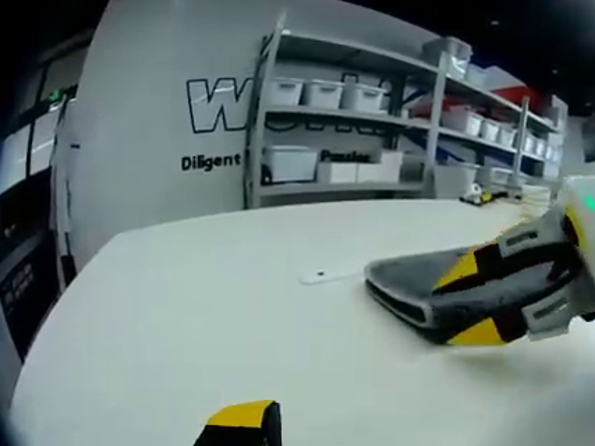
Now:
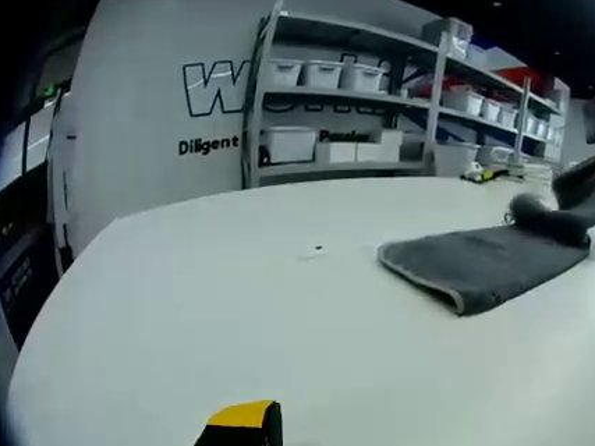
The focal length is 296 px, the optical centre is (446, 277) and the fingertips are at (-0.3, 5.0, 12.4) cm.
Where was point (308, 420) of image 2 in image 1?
[309, 440]
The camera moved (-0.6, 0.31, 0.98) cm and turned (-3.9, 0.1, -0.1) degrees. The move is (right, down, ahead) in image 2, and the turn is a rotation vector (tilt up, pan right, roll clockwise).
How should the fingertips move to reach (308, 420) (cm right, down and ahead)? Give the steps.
In image 1: (309, 440)
Lens distortion: too large to triangulate
Estimated depth ≈ 14.0 cm
Right of the camera ≈ -7.8 cm
Down from the camera ≈ 8.1 cm
Offset = (right, down, depth) - fingertips = (-7.8, 8.1, 14.0) - (-0.3, 5.0, 12.4) = (-7.5, 3.1, 1.6) cm
Between the fingers? no
